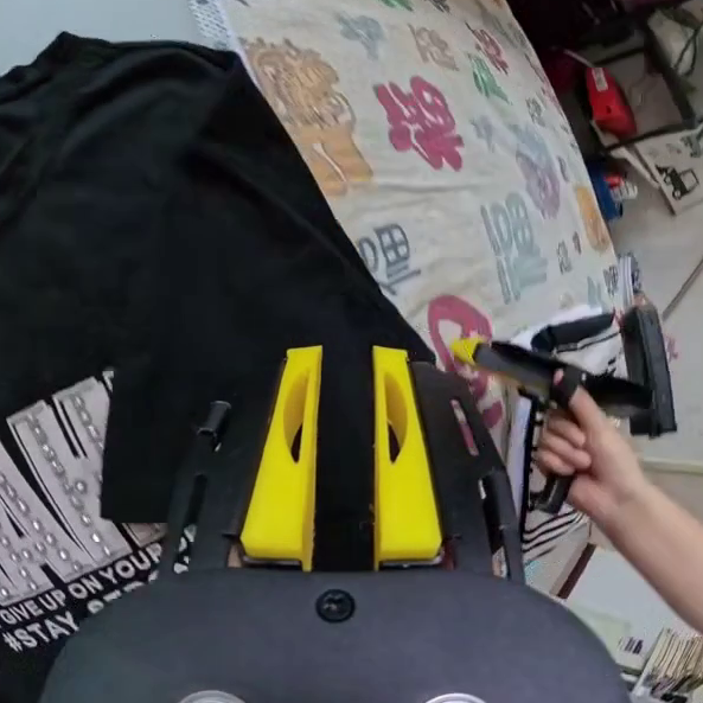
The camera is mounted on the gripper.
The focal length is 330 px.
The surface at (614, 148) from the surface at (293, 534), distance? 177.4 cm
Please compare the surface at (544, 205) and the surface at (163, 103) and say which is nearer to the camera. the surface at (163, 103)
The surface at (387, 342) vs the surface at (614, 148): is the first one nearer the camera? yes
distance camera the surface at (293, 534) 6.3 cm
How much distance separates the camera from the surface at (231, 74)? 19.4 cm
Say the depth of the surface at (76, 447). 15.8 cm
